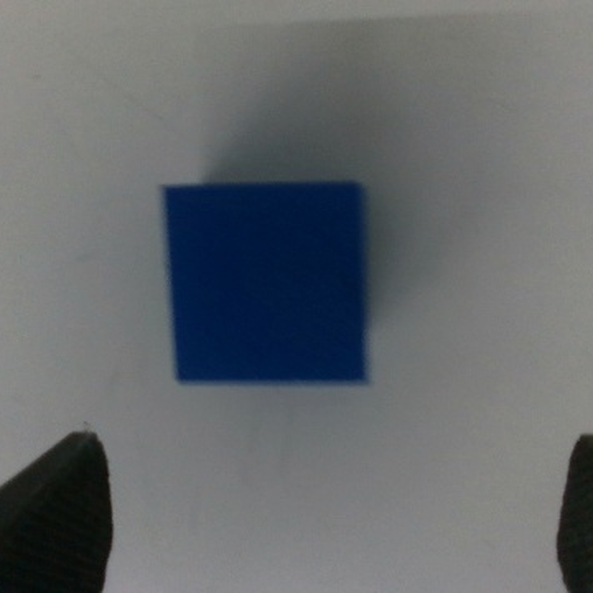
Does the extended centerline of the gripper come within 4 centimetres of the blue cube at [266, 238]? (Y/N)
Y
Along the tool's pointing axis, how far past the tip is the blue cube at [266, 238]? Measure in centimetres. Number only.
7.8
